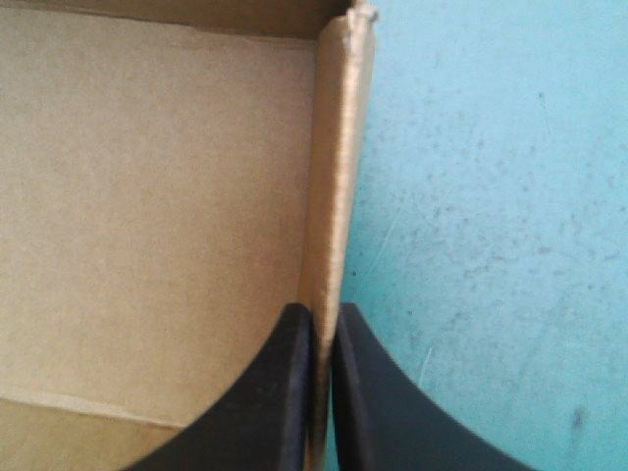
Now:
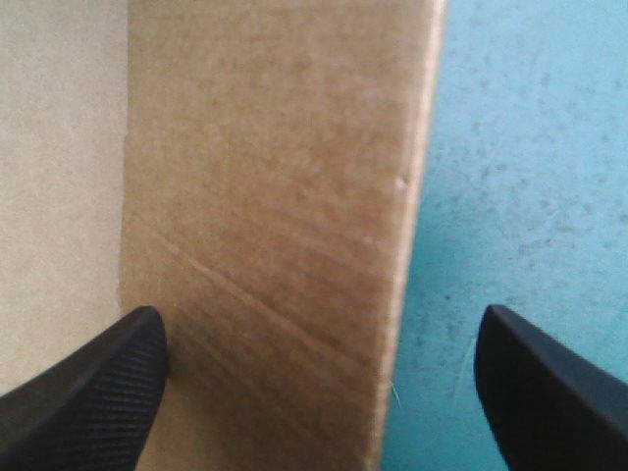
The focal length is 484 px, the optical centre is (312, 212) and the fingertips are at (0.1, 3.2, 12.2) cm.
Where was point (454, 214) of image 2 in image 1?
[414, 244]
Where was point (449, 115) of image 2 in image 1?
[411, 168]
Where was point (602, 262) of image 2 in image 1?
[528, 285]
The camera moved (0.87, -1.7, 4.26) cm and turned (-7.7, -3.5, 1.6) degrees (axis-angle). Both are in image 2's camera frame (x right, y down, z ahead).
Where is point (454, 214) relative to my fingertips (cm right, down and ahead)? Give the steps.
In image 1: (414, 244)
Lens distortion: small
With the camera's turn undone = (414, 244) rotated by (7.7, 3.5, -1.6) degrees = (445, 176)
Shift in y = 176 - 214 = -38 px
Pixels from centre = 176 - 212 = -36 px
Depth = (focal length × move down - pixels from centre × move ahead) / shift = (484 × (-1.7) - (-36) × 4.26) / (-38) = (-822.8 - (-153.36)) / (-38) = -669.44 / (-38) = 17.6 cm
Right of the camera = (x - centre x) × depth / focal length = (454 - 312) × 17.6 / 484 = 5.2 cm
Down from the camera = (y - centre y) × depth / focal length = (214 - 212) × 17.6 / 484 = 0.1 cm
From the fingertips = (right, down, depth) - fingertips = (5.2, 0.1, 17.6) - (0.1, 3.2, 12.2) = (5.1, -3.1, 5.4) cm
Would the fingertips close on that exact spot? no
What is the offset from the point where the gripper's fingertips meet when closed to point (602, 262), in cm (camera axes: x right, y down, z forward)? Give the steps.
In image 1: (528, 285)
Lens distortion: small
With the camera's turn undone = (528, 285) rotated by (7.7, 3.5, -1.6) degrees = (563, 214)
Shift in y = 214 - 262 = -48 px
Pixels from centre = 214 - 212 = 2 px
Depth = (focal length × move down - pixels from centre × move ahead) / shift = (484 × (-1.7) - 2 × 4.26) / (-48) = (-822.8 - 8.52) / (-48) = -831.32 / (-48) = 17.3 cm
Right of the camera = (x - centre x) × depth / focal length = (602 - 312) × 17.3 / 484 = 10.4 cm
Down from the camera = (y - centre y) × depth / focal length = (262 - 212) × 17.3 / 484 = 1.8 cm
From the fingertips = (right, down, depth) - fingertips = (10.4, 1.8, 17.3) - (0.1, 3.2, 12.2) = (10.3, -1.4, 5.1) cm
Would the fingertips close on that exact spot? no
